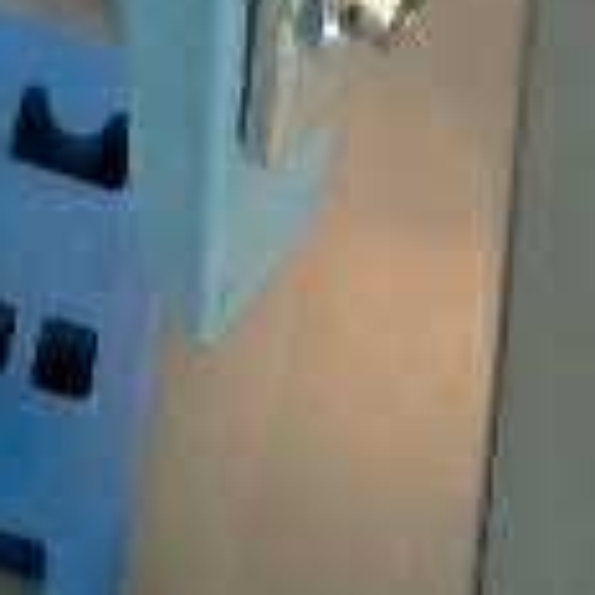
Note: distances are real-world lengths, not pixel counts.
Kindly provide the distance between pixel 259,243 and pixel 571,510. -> 24.0cm
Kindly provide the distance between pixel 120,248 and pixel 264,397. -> 9.3cm
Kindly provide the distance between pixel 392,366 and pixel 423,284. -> 4.2cm
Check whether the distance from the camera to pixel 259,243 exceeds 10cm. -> Yes
